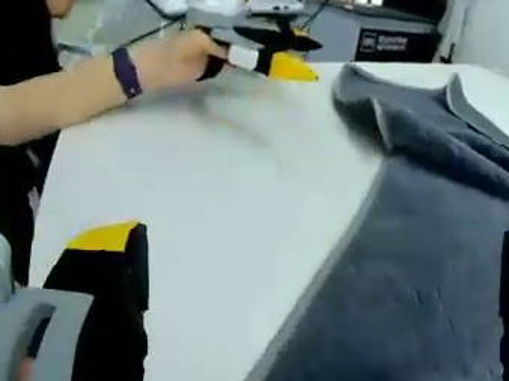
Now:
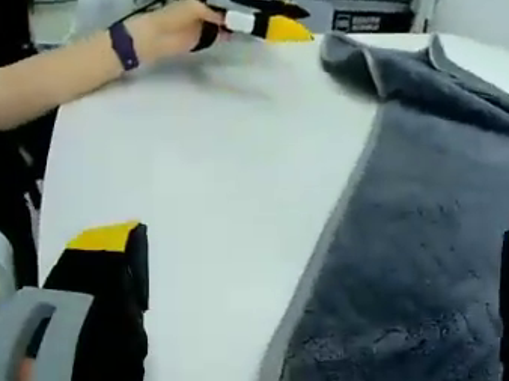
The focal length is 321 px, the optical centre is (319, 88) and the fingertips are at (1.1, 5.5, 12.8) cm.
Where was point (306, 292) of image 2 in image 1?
[271, 359]
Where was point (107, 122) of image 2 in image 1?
[107, 150]
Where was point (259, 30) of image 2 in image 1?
[262, 67]
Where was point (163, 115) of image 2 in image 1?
[159, 151]
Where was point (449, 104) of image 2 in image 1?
[456, 166]
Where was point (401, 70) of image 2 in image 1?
[410, 124]
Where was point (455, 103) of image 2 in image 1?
[463, 164]
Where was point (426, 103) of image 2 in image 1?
[433, 162]
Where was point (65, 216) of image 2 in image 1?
[59, 238]
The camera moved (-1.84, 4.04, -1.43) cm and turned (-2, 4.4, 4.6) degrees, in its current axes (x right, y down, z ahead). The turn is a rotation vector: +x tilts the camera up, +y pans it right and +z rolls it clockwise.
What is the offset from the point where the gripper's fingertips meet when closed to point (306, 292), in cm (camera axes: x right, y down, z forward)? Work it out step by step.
Match in image 1: (271, 359)
Lens distortion: too large to triangulate
Estimated depth ≈ 13.9 cm
Right of the camera ≈ -0.7 cm
Down from the camera ≈ 10.4 cm
Offset = (right, down, depth) - fingertips = (-0.7, 10.4, 13.9) - (1.1, 5.5, 12.8) = (-1.8, 4.9, 1.1) cm
Is that point where the fingertips would close? no
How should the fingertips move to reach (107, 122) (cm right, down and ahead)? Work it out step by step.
Match in image 1: (107, 150)
Lens distortion: too large to triangulate
Estimated depth ≈ 26.6 cm
Right of the camera ≈ -21.0 cm
Down from the camera ≈ 3.4 cm
Offset = (right, down, depth) - fingertips = (-21.0, 3.4, 26.6) - (1.1, 5.5, 12.8) = (-22.1, -2.1, 13.8) cm
Is that point where the fingertips would close? no
